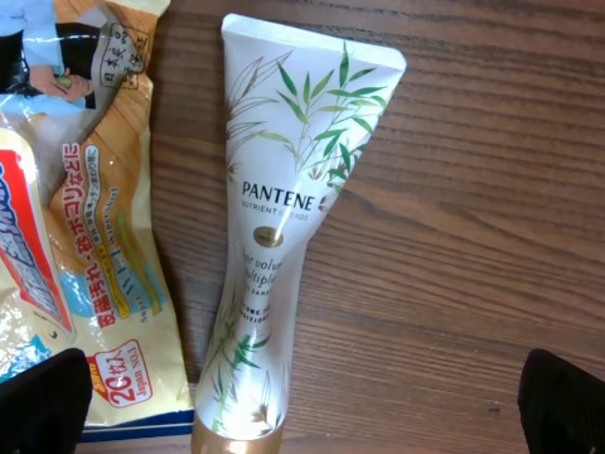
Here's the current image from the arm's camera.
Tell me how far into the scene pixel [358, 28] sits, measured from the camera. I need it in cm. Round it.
Approx. 19 centimetres.

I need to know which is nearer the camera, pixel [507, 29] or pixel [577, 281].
Pixel [507, 29].

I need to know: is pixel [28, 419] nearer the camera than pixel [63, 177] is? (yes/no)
Yes.

